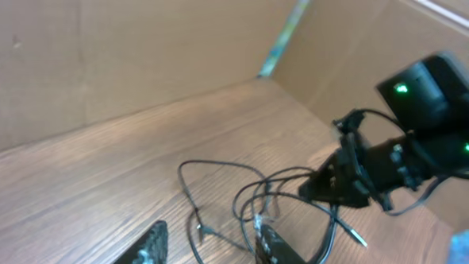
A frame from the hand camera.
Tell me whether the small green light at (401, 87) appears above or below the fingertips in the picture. Above
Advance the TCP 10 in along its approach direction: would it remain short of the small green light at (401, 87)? No
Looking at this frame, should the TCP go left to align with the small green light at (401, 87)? No
